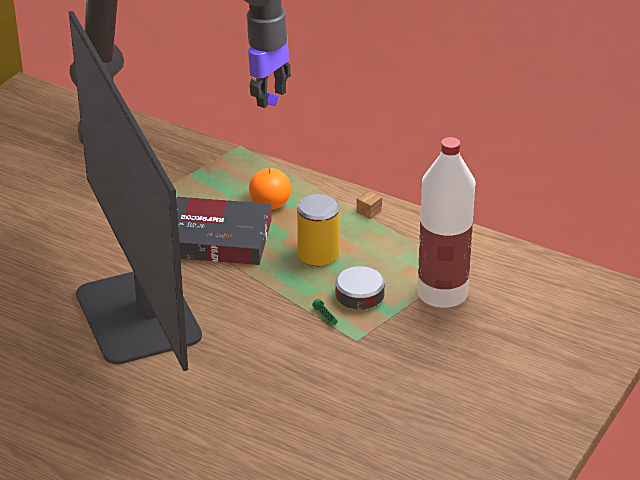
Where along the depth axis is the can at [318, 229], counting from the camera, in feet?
about 9.3 ft
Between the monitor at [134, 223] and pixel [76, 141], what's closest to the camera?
the monitor at [134, 223]
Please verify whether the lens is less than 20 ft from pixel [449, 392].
yes
